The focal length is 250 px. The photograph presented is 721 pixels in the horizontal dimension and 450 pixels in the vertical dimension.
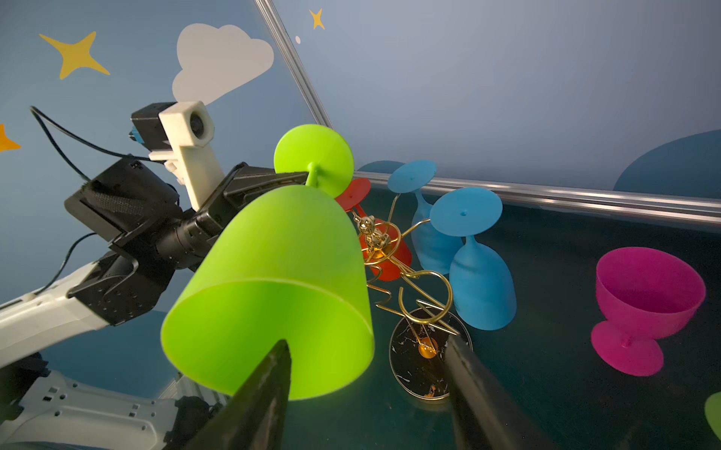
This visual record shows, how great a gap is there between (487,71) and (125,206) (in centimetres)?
59.3

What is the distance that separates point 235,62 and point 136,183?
611 mm

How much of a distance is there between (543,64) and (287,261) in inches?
21.63

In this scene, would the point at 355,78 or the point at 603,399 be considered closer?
the point at 603,399

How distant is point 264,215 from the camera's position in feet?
0.37

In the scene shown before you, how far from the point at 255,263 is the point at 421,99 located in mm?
628

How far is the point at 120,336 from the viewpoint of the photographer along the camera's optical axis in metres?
0.64

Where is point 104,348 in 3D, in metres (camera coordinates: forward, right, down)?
(0.625, -0.634, 0.328)

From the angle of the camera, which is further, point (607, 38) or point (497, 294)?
point (607, 38)

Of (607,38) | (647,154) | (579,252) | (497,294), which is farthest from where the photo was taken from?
(579,252)

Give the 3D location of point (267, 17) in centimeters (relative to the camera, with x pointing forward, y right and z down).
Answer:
(74.5, -28.0, -52.2)

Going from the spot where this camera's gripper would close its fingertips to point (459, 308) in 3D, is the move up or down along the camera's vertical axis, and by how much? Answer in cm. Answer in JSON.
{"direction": "down", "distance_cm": 8.1}

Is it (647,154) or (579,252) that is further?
(579,252)

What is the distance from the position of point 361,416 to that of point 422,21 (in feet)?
2.35

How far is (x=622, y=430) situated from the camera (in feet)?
1.06

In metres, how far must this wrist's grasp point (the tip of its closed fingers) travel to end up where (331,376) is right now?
0.04

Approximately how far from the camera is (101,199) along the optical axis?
9.19 inches

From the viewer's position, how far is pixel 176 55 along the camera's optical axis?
0.63m

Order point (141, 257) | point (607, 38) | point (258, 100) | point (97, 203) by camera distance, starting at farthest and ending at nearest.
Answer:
point (258, 100) > point (607, 38) > point (141, 257) > point (97, 203)

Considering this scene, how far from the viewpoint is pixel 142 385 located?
0.69 m

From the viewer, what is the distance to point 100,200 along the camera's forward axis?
234mm

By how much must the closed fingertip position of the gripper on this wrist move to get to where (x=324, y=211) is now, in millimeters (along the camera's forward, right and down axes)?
(29, -17, -48)

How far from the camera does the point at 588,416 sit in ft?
1.13

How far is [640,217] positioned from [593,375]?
0.30 metres

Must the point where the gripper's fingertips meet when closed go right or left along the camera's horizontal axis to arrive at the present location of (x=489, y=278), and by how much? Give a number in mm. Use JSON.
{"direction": "right", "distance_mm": 155}

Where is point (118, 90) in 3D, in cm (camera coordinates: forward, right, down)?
(57.0, -55.0, -24.3)

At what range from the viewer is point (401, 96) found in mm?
656
